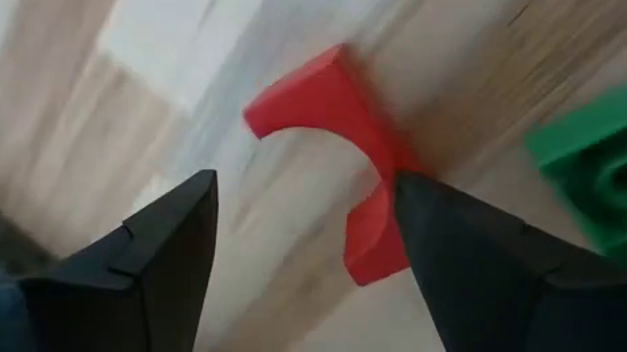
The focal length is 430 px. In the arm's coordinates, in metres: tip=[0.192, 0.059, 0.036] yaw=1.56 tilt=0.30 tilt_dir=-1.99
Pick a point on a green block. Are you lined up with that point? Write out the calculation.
Green block: at (610, 151)
Going straight down, the gripper lands at: (326, 147)
Error right in the image ≈ 0.070 m
Error up in the image ≈ 0.012 m
Image right, in the arm's axes = (cos(yaw), sin(yaw)) = (cos(1.56), sin(1.56)) = (0.011, 1.000)
Image up, in the arm's axes = (-sin(yaw), cos(yaw)) = (-1.000, 0.011)
Move = error right × image right + error up × image up = 0.070 × (0.011, 1.000) + 0.012 × (-1.000, 0.011) = (-0.011, 0.070) m
Target = tip + move = (0.192, 0.059) + (-0.011, 0.070) = (0.181, 0.129) m
Distance to move = √((-0.011)² + 0.070²) = 0.071 m
Lined up (within 0.02 m)? 0.071 ≥ 0.02, so no
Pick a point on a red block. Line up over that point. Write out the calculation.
Red block: at (319, 98)
Going straight down, the gripper lands at: (326, 147)
Error right in the image ≈ -0.001 m
Error up in the image ≈ 0.020 m
Image right, in the arm's axes = (cos(yaw), sin(yaw)) = (cos(1.56), sin(1.56)) = (0.011, 1.000)
Image up, in the arm's axes = (-sin(yaw), cos(yaw)) = (-1.000, 0.011)
Move = error right × image right + error up × image up = -0.001 × (0.011, 1.000) + 0.020 × (-1.000, 0.011) = (-0.020, -0.001) m
Target = tip + move = (0.192, 0.059) + (-0.020, -0.001) = (0.172, 0.058) m
Distance to move = √((-0.020)² + (-0.001)²) = 0.02002 m
Lined up before moving (within 0.02 m)? 0.02002 ≥ 0.02, so no
